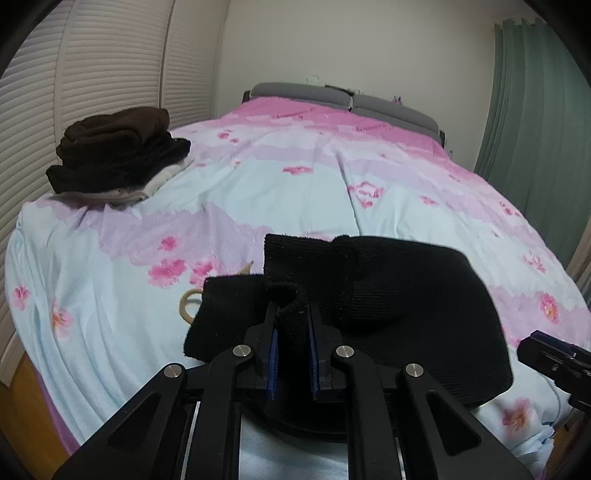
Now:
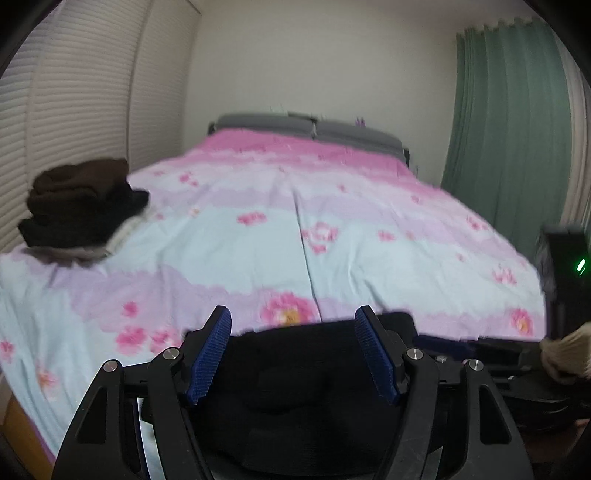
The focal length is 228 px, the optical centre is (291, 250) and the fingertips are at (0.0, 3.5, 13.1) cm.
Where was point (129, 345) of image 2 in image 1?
[165, 277]
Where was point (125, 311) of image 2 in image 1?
[162, 245]
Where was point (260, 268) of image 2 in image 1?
[309, 214]
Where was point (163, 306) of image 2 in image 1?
[207, 238]
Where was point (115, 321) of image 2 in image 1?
[150, 255]
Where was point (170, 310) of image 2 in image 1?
[215, 243]
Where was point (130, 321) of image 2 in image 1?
[168, 254]
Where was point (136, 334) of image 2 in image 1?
[174, 266]
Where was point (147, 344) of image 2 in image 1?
[186, 275]
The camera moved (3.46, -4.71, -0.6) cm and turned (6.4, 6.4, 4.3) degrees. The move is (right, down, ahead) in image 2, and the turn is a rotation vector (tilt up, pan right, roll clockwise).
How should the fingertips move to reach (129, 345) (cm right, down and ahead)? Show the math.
Match in image 1: (165, 277)
Lens distortion: too large to triangulate
Depth by eye ≈ 18.9 cm
Right of the camera ≈ -18.1 cm
Down from the camera ≈ 10.6 cm
Offset = (right, down, depth) - fingertips = (-18.1, 10.6, 18.9) - (0.0, 3.5, 13.1) = (-18.1, 7.1, 5.8) cm
Between the fingers? no
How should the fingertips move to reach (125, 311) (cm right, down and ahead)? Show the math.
Match in image 1: (162, 245)
Lens distortion: too large to triangulate
Depth by eye ≈ 23.3 cm
Right of the camera ≈ -22.0 cm
Down from the camera ≈ 8.0 cm
Offset = (right, down, depth) - fingertips = (-22.0, 8.0, 23.3) - (0.0, 3.5, 13.1) = (-22.0, 4.5, 10.2) cm
Between the fingers? no
